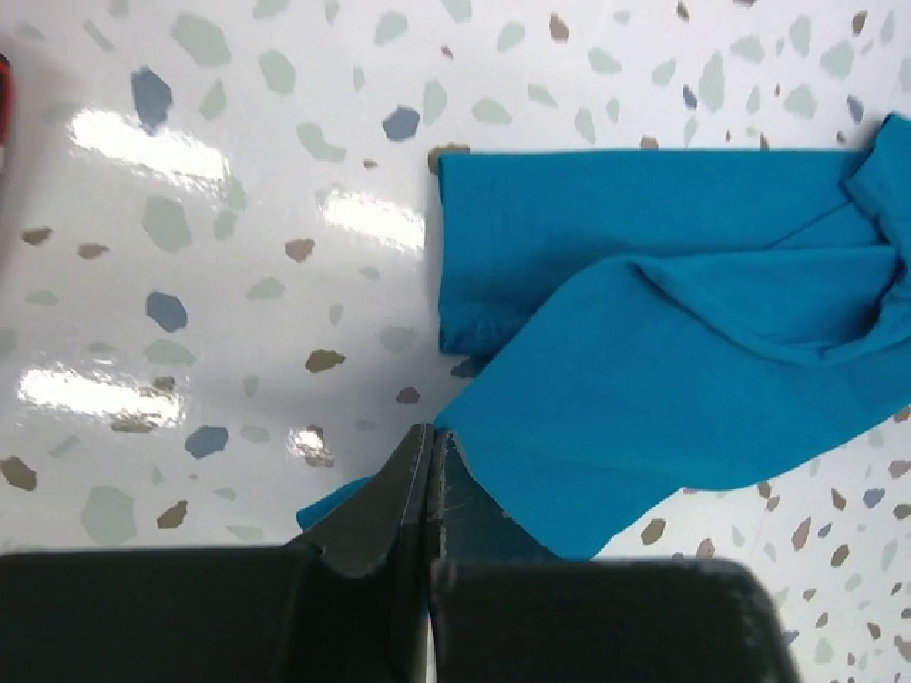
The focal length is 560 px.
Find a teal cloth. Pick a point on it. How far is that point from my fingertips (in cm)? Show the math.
Where the fingertips would meet: pixel (433, 438), depth ≈ 14.8 cm
Teal cloth: pixel (691, 316), depth ≈ 26.7 cm
Forward = object depth - fingertip depth = 26.7 - 14.8 = 11.9 cm
Right of the fingertips ≈ 11.7 cm
Down from the fingertips ≈ -3.9 cm
Total distance = √(forward² + right² + down²) = √(11.9² + 11.7² + (-3.9)²) = 17.1 cm
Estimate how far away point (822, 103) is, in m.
0.286
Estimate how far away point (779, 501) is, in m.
0.315
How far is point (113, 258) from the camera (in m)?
0.194
